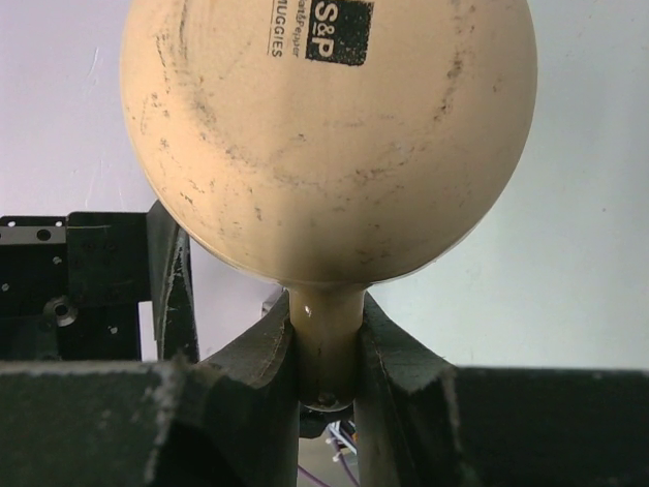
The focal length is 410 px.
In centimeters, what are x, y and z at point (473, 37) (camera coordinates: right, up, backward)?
(2.9, 4.0, -7.7)

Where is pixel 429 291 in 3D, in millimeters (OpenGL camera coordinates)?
(126, -57, -485)

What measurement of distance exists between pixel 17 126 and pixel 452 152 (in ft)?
2.239

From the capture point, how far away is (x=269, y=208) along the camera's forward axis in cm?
7.9

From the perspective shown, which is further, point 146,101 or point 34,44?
point 34,44

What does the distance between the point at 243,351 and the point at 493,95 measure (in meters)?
0.073

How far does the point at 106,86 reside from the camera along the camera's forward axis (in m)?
0.617

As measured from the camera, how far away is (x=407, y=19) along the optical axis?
0.246ft

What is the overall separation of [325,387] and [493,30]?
86 mm

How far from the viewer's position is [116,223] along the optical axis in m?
0.218

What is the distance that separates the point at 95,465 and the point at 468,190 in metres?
0.075

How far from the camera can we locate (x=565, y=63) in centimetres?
36.3

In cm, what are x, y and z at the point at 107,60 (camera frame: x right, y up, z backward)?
(-32.7, 27.6, -61.2)

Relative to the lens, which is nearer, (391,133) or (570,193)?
(391,133)

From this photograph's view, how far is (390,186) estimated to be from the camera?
77mm

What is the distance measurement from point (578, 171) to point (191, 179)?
37.3cm

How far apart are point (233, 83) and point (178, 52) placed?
0.041ft

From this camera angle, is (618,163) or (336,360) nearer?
(336,360)

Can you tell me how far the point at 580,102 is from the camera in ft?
1.155

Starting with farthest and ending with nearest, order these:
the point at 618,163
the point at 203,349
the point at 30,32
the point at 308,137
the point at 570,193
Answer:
1. the point at 203,349
2. the point at 30,32
3. the point at 570,193
4. the point at 618,163
5. the point at 308,137

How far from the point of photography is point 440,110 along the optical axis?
0.252 feet

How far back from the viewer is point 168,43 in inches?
3.06

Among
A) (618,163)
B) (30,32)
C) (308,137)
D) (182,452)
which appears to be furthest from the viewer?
(30,32)
